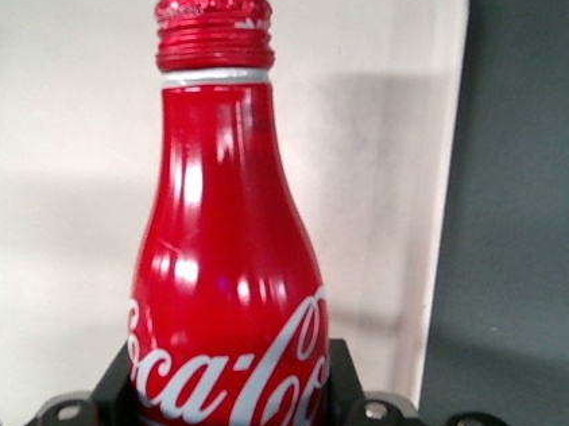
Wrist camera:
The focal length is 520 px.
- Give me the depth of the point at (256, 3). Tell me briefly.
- The camera is separated from the point at (256, 3) by 117 millimeters.
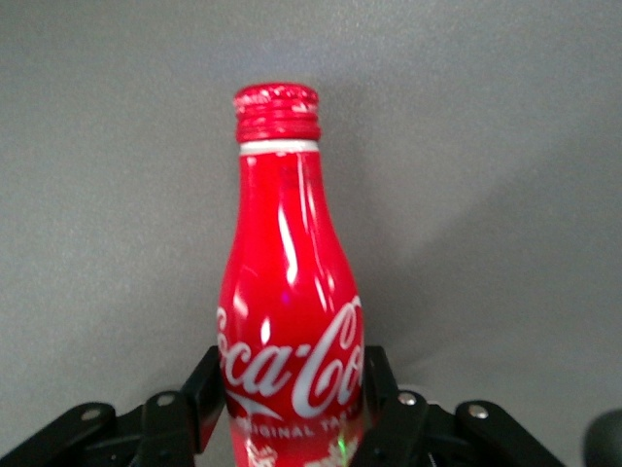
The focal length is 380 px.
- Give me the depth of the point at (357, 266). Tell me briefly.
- The camera is separated from the point at (357, 266) by 155 millimeters.
